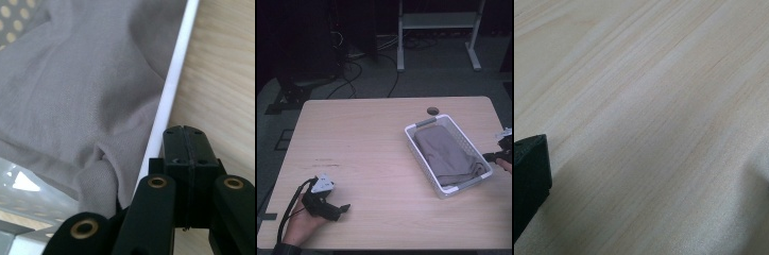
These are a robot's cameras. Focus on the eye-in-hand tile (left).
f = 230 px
Input: Estimate depth: the grey cloth at (66,90).
A: 0.19 m
B: 0.06 m
C: 0.11 m
Output: A: 0.19 m
Input: distance camera point (19,49)
A: 0.31 m
B: 0.22 m
C: 0.43 m
Output: B: 0.22 m
Input: Where along the depth axis is point (64,196), counting from the camera?
A: 0.38 m
B: 0.18 m
C: 0.09 m
Output: B: 0.18 m
